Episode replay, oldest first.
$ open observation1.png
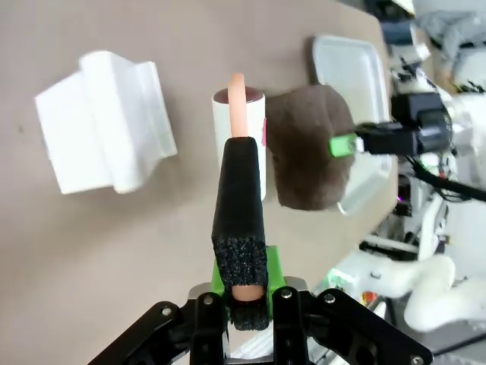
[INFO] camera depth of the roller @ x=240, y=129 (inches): 6.5
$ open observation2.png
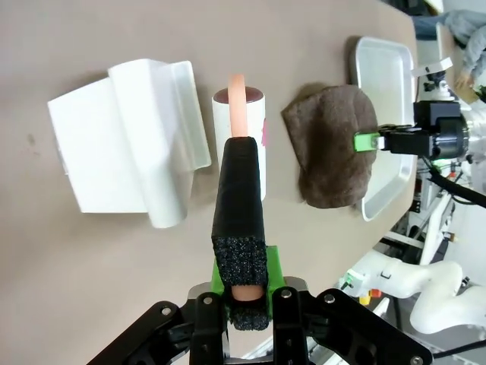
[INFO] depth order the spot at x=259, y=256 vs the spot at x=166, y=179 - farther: spot at x=166, y=179
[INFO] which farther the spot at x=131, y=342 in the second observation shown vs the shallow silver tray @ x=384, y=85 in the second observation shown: shallow silver tray @ x=384, y=85 in the second observation shown
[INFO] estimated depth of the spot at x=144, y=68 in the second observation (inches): 5.5
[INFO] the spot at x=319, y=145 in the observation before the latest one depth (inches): 12.4
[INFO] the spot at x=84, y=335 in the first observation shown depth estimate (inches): 10.3
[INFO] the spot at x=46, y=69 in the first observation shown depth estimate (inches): 7.9
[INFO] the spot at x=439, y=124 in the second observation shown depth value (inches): 12.0
